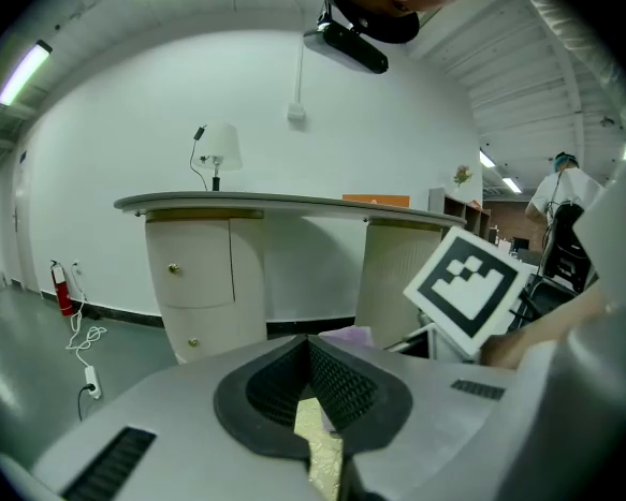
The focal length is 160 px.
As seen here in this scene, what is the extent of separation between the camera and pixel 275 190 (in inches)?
33.07

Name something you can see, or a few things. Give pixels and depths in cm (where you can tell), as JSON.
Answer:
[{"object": "yellow seat", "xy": [321, 460]}, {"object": "rounded white counter", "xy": [242, 270], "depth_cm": 42.4}]

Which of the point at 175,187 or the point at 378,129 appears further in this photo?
the point at 378,129

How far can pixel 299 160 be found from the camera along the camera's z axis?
839 mm

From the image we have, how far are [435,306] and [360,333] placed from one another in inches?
4.32

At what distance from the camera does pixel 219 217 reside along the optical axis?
0.353 m

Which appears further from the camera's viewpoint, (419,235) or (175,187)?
(175,187)

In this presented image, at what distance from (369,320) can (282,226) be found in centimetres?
61.7

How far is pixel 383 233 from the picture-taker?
1.703 ft

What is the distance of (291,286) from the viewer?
0.930 metres

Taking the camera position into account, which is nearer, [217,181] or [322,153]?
[217,181]

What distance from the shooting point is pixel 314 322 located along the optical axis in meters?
1.008

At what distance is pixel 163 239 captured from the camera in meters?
0.301

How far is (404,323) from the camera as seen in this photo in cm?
52.7

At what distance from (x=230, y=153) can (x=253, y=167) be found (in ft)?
0.748

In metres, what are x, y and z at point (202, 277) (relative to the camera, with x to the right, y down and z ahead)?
(-0.270, 0.064, 0.347)

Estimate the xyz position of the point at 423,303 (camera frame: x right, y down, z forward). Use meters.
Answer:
(0.078, 0.036, 0.099)

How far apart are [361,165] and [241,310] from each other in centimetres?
98.7
